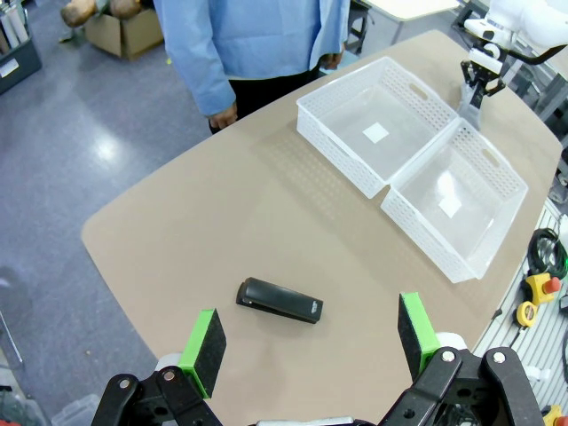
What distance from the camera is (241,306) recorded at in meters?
0.451

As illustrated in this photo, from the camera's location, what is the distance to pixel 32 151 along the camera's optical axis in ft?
4.925

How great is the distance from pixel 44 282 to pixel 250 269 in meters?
1.339

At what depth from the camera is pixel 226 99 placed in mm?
647

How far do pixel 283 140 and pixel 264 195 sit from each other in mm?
124

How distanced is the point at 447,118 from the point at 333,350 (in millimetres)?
522

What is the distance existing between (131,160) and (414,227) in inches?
59.30

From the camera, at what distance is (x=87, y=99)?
1706 millimetres

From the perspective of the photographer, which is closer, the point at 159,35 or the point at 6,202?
the point at 6,202

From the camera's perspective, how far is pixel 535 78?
241.3 cm

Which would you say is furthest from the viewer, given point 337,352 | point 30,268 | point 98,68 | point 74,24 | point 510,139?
point 98,68

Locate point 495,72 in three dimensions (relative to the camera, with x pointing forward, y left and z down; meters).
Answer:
(0.543, -0.456, -0.318)

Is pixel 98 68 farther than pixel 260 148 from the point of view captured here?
Yes

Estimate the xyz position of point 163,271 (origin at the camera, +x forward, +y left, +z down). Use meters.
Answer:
(0.455, 0.182, 0.078)

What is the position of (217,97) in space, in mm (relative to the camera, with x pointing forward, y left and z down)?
(633, 142, -255)

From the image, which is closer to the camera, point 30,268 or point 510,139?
point 510,139

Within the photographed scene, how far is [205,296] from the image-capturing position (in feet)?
1.472

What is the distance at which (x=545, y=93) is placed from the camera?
2.114 metres

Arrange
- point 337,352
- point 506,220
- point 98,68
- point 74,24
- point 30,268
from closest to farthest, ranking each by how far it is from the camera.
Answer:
point 337,352 < point 506,220 < point 30,268 < point 74,24 < point 98,68

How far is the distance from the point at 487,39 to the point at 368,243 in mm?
526

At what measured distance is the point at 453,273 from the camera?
0.491 meters

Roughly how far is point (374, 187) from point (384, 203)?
0.116 ft

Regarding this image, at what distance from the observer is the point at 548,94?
6.761 feet
